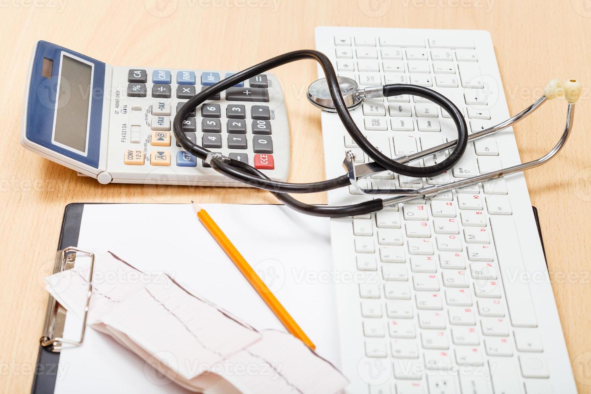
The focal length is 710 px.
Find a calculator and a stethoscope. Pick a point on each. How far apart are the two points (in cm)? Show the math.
Calculator: pixel (143, 119), depth ≈ 54.5 cm
Stethoscope: pixel (341, 105), depth ≈ 51.4 cm
Difference across the image ≈ 15.0 cm
Depth difference = 54.5 - 51.4 = 3.1 cm
Distance = √(difference across the image² + depth difference²) = √(15.0² + 3.1²) = 15.3 cm
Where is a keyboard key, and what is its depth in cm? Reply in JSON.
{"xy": [515, 268], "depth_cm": 48.2}
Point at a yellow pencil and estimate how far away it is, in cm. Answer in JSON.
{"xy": [252, 276], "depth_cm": 48.6}
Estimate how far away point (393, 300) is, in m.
0.47
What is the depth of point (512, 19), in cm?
66.2
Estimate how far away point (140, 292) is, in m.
0.47
